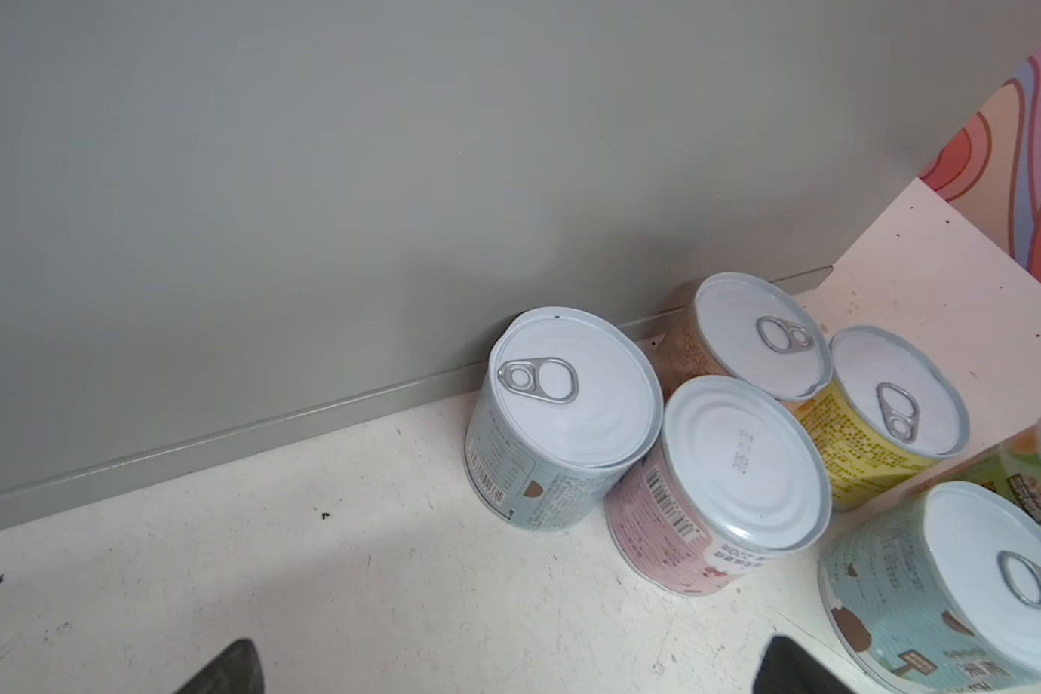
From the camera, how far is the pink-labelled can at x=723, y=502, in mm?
195 millimeters
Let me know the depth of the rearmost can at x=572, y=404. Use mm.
204 millimeters
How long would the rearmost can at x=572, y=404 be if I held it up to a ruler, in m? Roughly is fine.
0.09 meters
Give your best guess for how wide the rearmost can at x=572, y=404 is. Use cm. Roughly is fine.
7 centimeters
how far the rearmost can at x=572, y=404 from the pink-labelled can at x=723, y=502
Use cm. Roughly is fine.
7 centimeters
